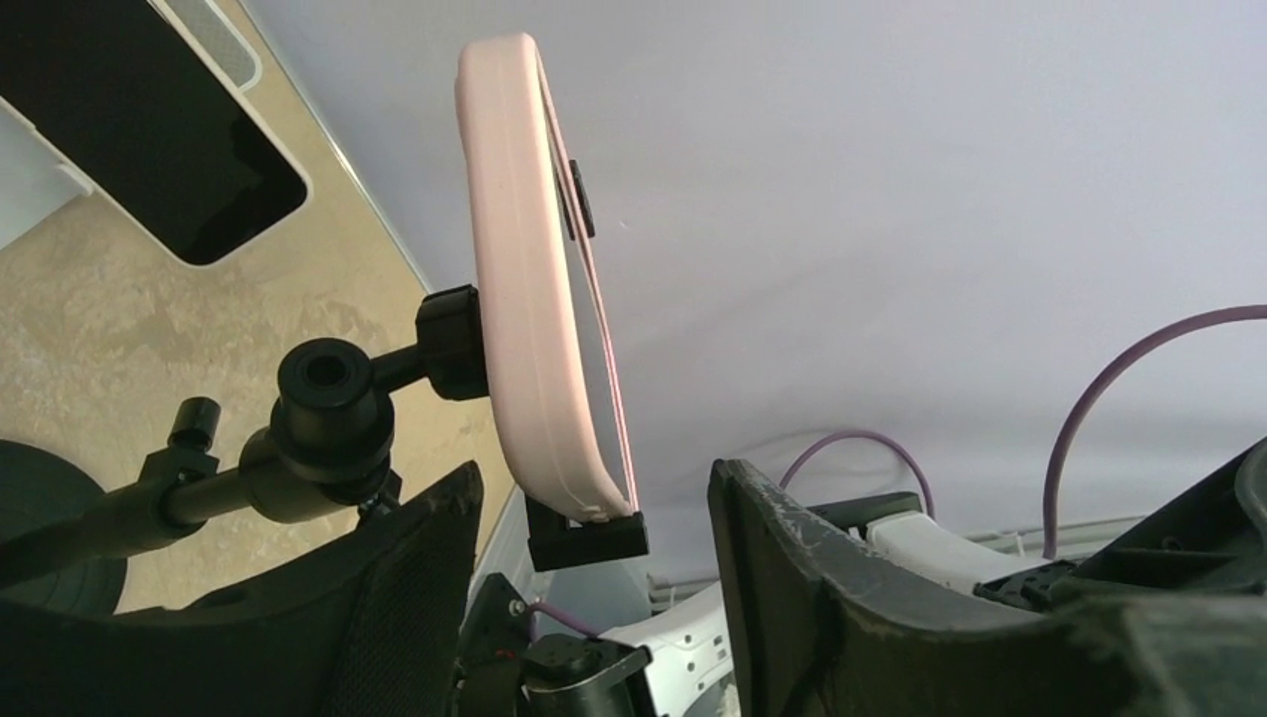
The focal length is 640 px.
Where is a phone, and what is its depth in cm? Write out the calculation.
Pixel: (112, 88)
Edge pixels: (88, 176), (195, 50)
Size in pixels = sqrt((195 - 88)**2 + (176 - 50)**2) = 165 px
Real size ~ 7.3 cm
Depth = focal length * real size / size in pixels = 640 * 7.3 / 165 = 28.3 cm
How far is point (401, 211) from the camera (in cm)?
57.6
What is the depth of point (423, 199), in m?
0.568
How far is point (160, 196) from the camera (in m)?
0.289
